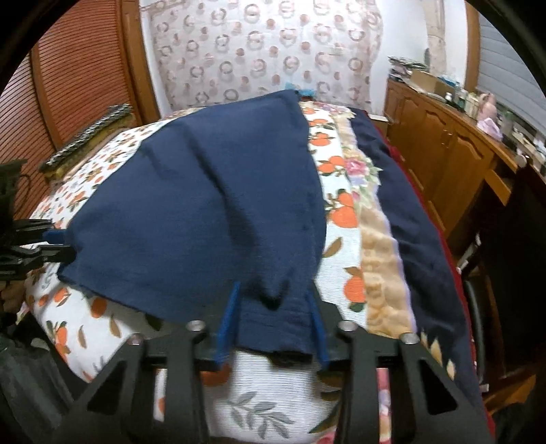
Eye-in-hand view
Query: Can you tell if the floral quilt strip at <374, 246> is closer to the camera than the dark blue blanket at <410, 205>? True or false?
Result: true
Query: Please estimate how far the floral quilt strip at <374, 246> lies from the dark blue blanket at <410, 205>.
Result: ~0.23 m
Query: Depth reading at the patterned curtain at <266, 51>?
Result: It's roughly 1.41 m from the lens.
Query: the depth at point <420, 161>?
Result: The depth is 1.19 m.
Query: Relative to point <397, 205>, how far back does point <363, 65> sit?
Result: That's about 0.80 m.
Query: Relative to the camera, is point <318, 91> nearer than point <301, 55>? True or false?
Result: false
Query: Find the distance between point <445, 317> and the camera.
Result: 0.32 m, roughly.
Query: What's the distance from my viewpoint to point <215, 73>?
Result: It's about 1.59 m away.
